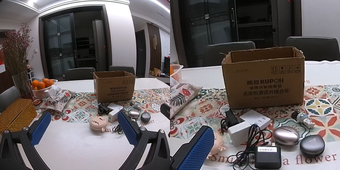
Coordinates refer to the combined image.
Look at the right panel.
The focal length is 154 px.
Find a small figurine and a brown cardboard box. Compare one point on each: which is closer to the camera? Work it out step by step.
Small figurine: at (303, 119), depth: about 38.1 cm
Brown cardboard box: at (265, 77), depth: about 42.0 cm
Compare the depths: 38.1 < 42.0
Closer: small figurine
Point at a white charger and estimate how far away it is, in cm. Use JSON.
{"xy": [238, 132], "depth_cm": 32.0}
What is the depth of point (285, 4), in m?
1.647
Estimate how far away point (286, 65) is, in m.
0.410
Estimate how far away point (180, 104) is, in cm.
44.7
